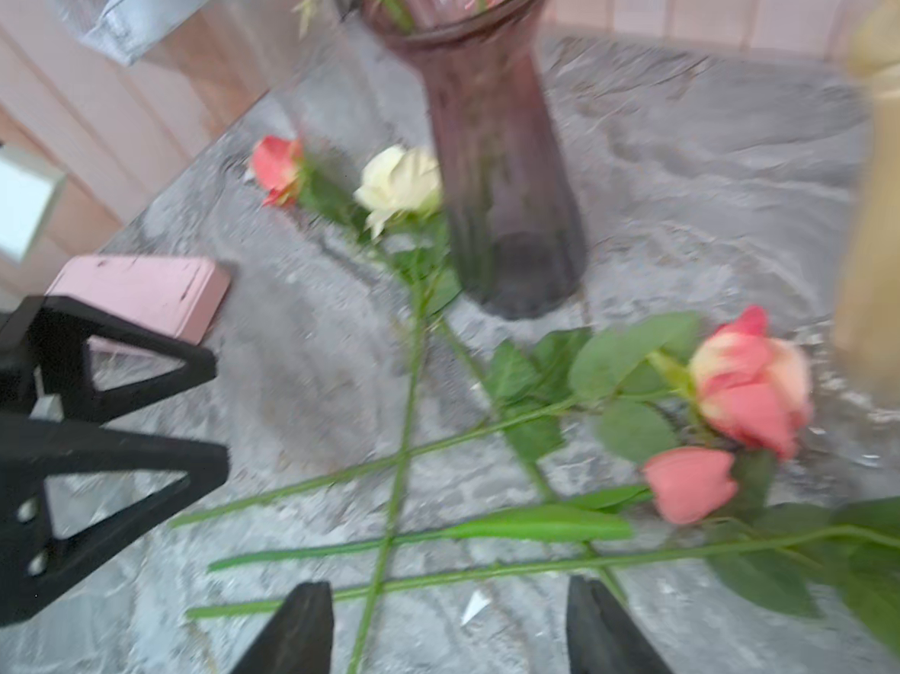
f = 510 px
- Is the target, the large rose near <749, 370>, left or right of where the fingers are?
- Right
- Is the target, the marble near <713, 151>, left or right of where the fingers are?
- Right
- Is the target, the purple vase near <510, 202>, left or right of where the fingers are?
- Right
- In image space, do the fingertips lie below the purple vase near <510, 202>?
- Yes
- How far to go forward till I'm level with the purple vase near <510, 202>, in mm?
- 244 mm
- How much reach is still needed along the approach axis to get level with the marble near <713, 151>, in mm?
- 384 mm
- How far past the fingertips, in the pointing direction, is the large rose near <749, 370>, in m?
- 0.169 m
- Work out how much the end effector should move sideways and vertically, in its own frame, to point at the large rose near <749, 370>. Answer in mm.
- 155 mm to the right; 58 mm down
